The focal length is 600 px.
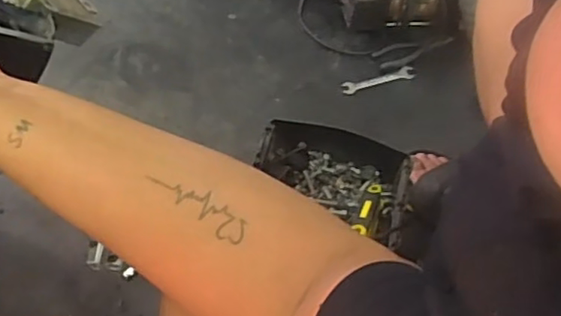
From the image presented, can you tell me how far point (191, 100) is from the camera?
1.088 metres

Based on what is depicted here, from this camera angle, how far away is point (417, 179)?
0.986 m

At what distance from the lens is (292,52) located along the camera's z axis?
3.881ft

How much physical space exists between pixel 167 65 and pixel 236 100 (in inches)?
5.98

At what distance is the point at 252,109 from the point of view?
109.8 cm

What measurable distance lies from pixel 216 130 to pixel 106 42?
0.297 m

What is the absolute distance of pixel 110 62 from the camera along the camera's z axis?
112.1 cm

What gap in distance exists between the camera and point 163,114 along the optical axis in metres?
1.059

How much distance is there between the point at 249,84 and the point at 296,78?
0.090 m

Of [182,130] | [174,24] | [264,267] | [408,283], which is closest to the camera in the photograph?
[408,283]

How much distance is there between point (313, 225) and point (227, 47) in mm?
853

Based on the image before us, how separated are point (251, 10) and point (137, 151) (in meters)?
0.943

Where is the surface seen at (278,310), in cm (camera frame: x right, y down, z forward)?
(-0.1, 8.7, 34.6)

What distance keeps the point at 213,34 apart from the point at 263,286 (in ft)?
2.956

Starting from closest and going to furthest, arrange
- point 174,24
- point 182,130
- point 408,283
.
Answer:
point 408,283
point 182,130
point 174,24

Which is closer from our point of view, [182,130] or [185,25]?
[182,130]

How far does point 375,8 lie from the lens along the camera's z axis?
1.179 metres

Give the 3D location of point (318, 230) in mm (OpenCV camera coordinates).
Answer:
(23, 44, 366)

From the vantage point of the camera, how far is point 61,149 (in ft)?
1.158

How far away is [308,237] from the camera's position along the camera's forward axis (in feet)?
1.183

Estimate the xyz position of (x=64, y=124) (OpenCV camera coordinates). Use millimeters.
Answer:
(-131, -20, 360)

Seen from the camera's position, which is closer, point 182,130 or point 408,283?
point 408,283

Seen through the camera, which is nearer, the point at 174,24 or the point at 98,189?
the point at 98,189
